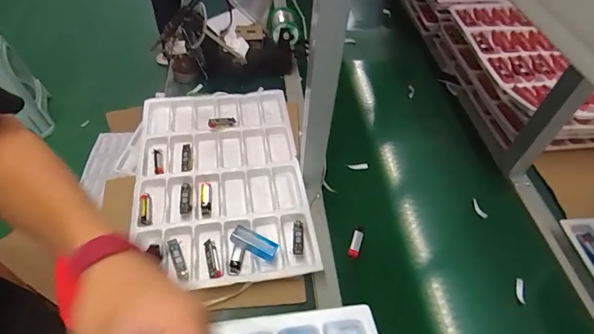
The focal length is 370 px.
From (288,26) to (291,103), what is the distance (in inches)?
7.07

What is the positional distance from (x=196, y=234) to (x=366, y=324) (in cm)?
33.6

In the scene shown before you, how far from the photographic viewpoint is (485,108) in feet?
2.841

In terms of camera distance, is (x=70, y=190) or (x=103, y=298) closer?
(x=103, y=298)

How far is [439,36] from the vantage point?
3.475 feet

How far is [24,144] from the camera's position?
0.317 metres

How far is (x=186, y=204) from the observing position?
66.0cm

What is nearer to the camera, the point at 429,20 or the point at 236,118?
the point at 236,118

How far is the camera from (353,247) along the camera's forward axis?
2.101 feet

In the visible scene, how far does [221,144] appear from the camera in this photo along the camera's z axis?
0.782 meters

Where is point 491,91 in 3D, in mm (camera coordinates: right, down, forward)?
(448, -175, 844)

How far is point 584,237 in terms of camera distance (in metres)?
0.652

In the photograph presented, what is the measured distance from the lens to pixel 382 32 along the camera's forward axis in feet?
3.770

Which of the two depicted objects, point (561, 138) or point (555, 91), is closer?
point (555, 91)

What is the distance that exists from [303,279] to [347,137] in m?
0.345

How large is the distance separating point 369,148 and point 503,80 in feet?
1.092

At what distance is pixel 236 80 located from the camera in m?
0.918

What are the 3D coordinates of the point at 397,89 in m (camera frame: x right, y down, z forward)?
(0.303, -0.234, 1.101)

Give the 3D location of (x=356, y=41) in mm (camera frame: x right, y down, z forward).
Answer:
(178, -373, 1094)

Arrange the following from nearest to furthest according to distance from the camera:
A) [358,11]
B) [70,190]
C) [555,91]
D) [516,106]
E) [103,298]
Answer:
[103,298], [70,190], [555,91], [516,106], [358,11]

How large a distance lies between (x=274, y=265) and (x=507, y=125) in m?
0.575

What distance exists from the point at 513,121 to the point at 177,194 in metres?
0.694

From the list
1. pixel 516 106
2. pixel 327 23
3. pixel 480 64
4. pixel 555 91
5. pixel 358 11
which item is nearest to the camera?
pixel 555 91
